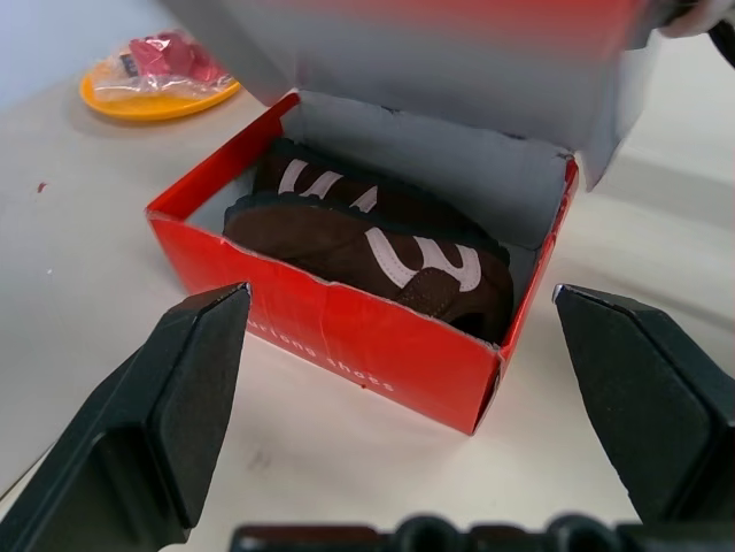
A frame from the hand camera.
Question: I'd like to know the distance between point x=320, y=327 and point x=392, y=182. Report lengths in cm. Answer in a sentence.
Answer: Going straight from point x=320, y=327 to point x=392, y=182 covers 10.5 cm.

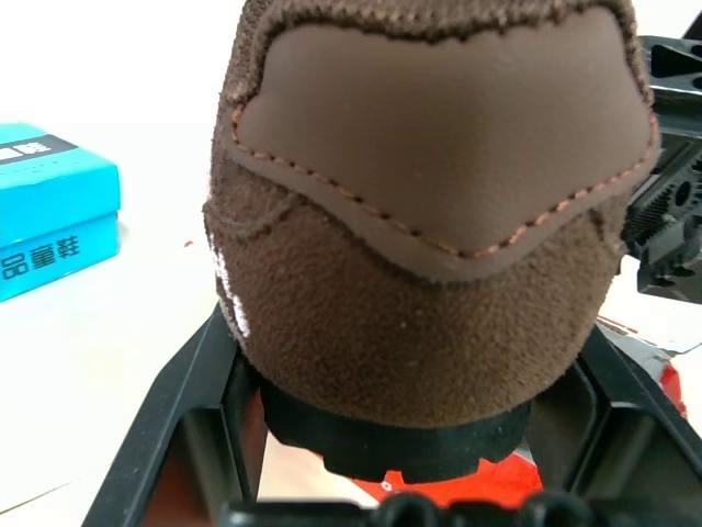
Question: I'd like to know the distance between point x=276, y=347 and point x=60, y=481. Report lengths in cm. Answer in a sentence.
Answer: Going straight from point x=276, y=347 to point x=60, y=481 covers 22.6 cm.

